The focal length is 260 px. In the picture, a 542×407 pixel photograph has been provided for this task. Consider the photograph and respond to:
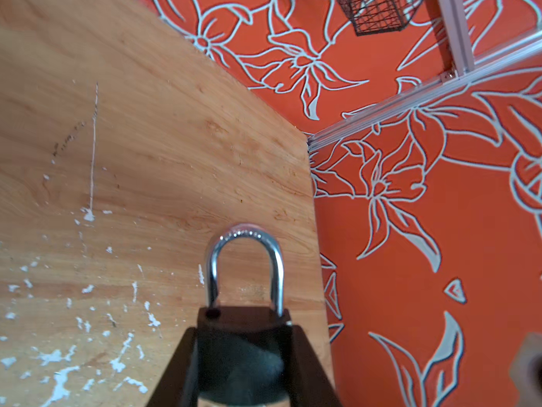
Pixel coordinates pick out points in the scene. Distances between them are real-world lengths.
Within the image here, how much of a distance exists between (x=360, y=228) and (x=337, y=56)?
0.407 meters

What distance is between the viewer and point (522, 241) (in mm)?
545

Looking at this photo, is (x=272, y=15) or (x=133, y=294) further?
(x=272, y=15)

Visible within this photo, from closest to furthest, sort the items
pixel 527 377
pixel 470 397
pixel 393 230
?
1. pixel 527 377
2. pixel 470 397
3. pixel 393 230

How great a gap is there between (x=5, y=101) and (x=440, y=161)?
789 mm

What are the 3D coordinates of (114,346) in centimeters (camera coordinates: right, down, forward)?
(-17.6, 14.9, 27.9)

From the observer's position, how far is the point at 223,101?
53.2 centimetres

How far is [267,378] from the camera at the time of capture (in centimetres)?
8.4

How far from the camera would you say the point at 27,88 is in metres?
0.259

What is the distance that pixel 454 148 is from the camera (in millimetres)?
644

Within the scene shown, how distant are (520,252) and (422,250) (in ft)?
0.499

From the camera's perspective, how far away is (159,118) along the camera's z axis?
1.296 ft

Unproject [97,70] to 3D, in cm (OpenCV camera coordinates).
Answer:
(-24.2, -17.3, 32.9)

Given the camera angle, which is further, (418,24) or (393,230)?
(393,230)

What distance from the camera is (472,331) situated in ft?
1.839

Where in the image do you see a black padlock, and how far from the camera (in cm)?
[241,355], 8.2 cm

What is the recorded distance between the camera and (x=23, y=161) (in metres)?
0.244

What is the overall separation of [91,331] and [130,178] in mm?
176
